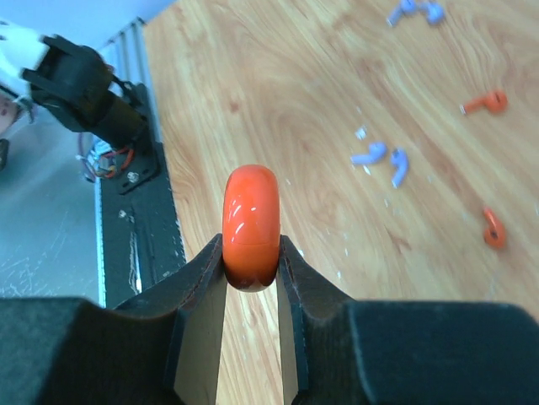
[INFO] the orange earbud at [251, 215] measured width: 2.0 cm.
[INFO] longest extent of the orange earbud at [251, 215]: 4.6 cm.
